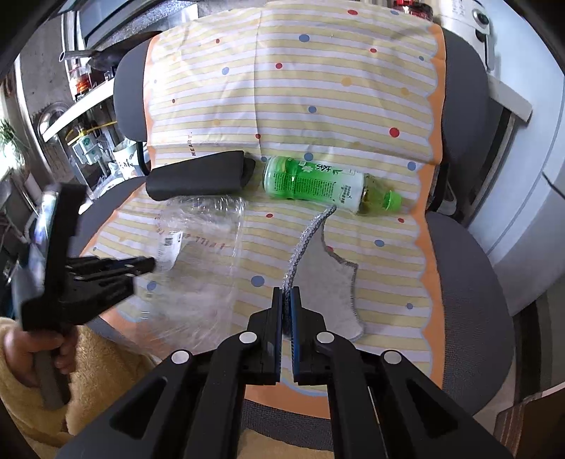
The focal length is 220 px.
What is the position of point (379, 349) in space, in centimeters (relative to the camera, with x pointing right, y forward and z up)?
(9.6, 18.6, -11.0)

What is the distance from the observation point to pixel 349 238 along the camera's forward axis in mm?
292

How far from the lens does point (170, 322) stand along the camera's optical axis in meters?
0.206

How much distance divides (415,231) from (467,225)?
0.433m

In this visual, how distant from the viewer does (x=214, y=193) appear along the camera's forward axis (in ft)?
1.024

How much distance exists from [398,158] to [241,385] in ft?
1.154

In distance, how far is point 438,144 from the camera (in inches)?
9.80

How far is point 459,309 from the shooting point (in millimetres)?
199

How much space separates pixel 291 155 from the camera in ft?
1.118

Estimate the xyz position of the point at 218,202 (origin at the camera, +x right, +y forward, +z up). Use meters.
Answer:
(-0.105, 0.331, 0.061)

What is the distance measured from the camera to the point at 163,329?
0.200 meters

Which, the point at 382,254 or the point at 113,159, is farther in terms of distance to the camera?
the point at 113,159

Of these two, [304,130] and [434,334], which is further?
[304,130]

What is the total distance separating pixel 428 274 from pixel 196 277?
0.298 metres

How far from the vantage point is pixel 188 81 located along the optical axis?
0.968 feet

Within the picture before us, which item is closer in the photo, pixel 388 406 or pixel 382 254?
pixel 388 406

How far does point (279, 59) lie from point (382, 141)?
0.638 ft

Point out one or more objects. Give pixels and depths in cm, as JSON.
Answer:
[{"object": "dark armrest", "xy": [197, 174], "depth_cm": 31.5}, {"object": "green drink bottle", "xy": [317, 183], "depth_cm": 30.1}]
